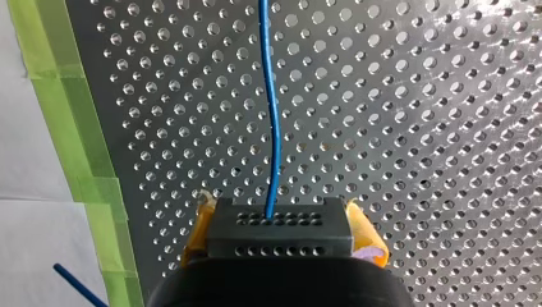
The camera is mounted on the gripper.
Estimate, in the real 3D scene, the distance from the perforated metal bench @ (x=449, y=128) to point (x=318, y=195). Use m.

0.118m

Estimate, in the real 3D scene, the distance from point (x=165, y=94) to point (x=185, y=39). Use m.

0.049m

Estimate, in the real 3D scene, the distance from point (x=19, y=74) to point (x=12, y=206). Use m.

0.141m

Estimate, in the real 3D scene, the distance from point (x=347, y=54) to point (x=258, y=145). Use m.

0.102m

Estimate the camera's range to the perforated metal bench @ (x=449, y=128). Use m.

0.305m

